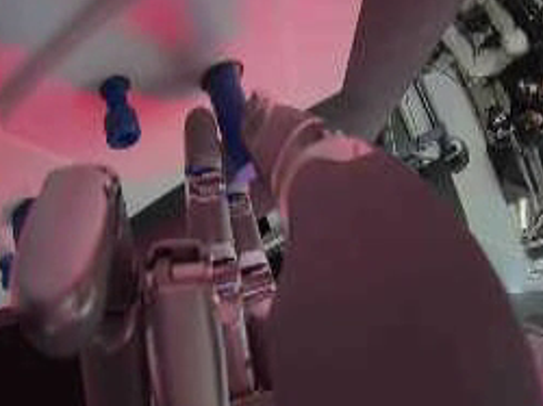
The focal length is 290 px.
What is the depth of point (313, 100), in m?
0.228
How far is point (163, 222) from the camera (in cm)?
28.3
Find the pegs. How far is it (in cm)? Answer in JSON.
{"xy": [120, 107], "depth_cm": 8.9}
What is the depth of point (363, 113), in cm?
33.7
